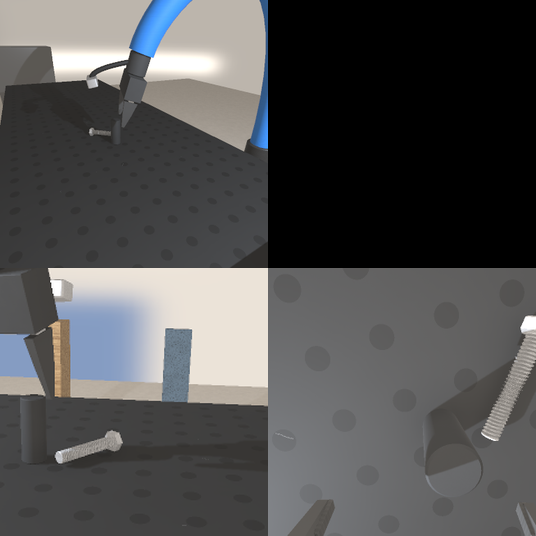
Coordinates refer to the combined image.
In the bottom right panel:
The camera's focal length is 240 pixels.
Comparing the cylinder seen at <449, 456> with the bolt seen at <521, 366>, the object at greater depth is the bolt.
Point <484, 328> has a depth from the camera of one hundred eighty-four millimetres.
By my estimate, point <513, 273> is one hundred seventy-four millimetres from the camera.
Between point <518, 387> and point <493, 473>, the one closer to the camera is point <518, 387>.
